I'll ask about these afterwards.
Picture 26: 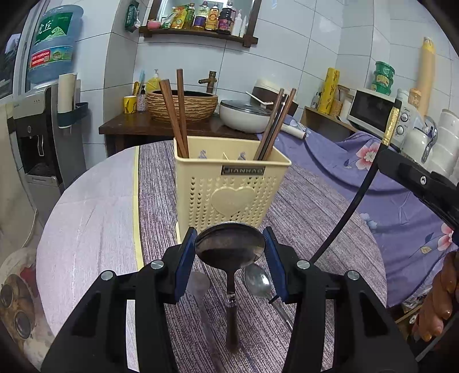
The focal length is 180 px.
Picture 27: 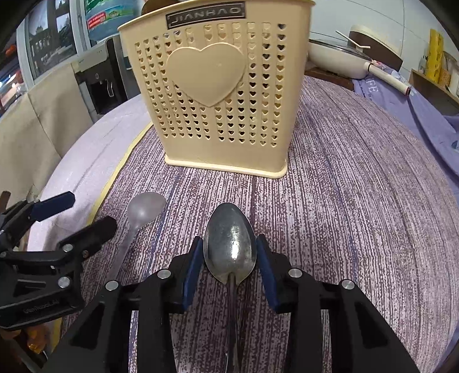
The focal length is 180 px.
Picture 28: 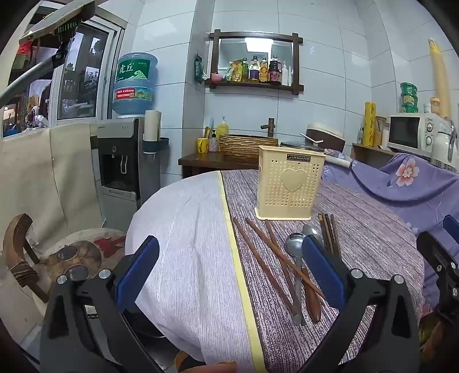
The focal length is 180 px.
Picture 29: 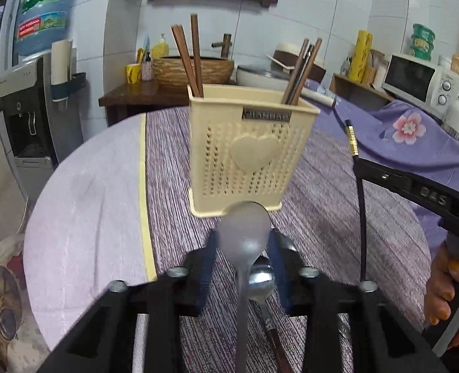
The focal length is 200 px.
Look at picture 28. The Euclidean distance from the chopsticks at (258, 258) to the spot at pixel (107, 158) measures 102.7 cm.
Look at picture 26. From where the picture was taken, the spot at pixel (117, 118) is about 78.7 cm away.
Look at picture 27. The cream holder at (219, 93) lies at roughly 11.7 cm from the camera.
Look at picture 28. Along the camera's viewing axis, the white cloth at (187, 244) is 28.2 cm out.
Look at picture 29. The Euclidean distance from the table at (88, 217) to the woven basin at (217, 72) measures 73.3 cm.
